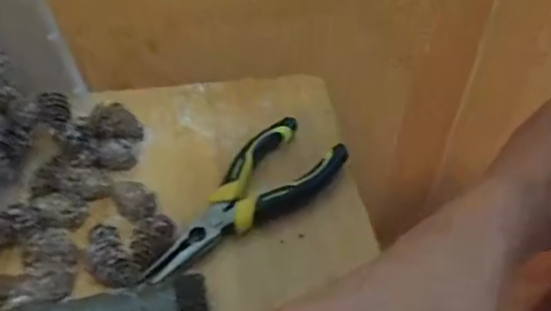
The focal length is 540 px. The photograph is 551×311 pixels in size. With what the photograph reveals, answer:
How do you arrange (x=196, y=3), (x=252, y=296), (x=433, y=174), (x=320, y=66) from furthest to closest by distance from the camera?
1. (x=433, y=174)
2. (x=320, y=66)
3. (x=196, y=3)
4. (x=252, y=296)

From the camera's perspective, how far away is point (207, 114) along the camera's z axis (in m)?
0.424

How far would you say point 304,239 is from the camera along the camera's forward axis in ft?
1.136

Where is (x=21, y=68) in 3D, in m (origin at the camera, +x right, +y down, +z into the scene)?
(-0.180, -0.062, 0.382)

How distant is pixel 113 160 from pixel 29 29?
0.105 metres

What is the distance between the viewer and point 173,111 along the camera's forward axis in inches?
16.63

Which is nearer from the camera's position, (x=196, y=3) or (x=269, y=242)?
(x=269, y=242)

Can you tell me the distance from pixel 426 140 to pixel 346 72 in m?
0.152

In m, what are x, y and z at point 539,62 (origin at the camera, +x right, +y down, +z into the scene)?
(0.280, -0.099, 0.573)

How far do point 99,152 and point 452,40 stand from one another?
0.360 metres

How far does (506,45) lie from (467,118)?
0.103 meters

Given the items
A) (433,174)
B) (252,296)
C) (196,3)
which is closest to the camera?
(252,296)

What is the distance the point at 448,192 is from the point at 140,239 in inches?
19.25

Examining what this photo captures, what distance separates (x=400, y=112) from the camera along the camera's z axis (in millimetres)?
604

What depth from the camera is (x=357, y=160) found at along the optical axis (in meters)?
0.646

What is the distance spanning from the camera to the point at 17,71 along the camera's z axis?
382mm

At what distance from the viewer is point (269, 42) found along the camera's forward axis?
1.752 feet

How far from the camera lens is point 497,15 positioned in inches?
20.59

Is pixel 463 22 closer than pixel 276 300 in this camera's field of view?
No

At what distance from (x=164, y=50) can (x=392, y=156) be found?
0.301 m

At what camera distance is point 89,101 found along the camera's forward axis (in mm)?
404

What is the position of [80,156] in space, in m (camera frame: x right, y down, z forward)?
(-0.126, 0.001, 0.348)

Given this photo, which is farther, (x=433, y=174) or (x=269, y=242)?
(x=433, y=174)
